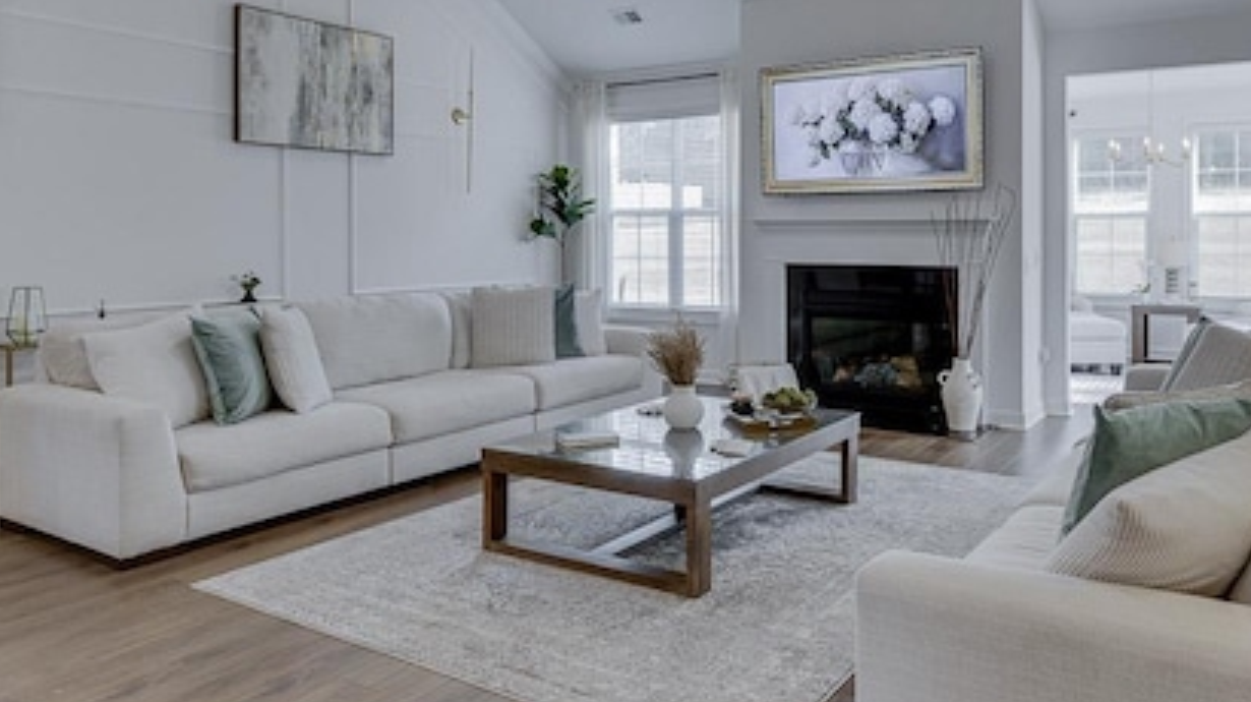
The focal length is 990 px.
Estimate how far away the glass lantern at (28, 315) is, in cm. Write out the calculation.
Endpoints: (25, 285), (25, 347)
Physical size ≈ 29.7 cm
Apparent size = 347 - 285 = 62 px
Depth = focal length · physical size / apparent size = 990 · 29.7 / 62 = 474.2 cm
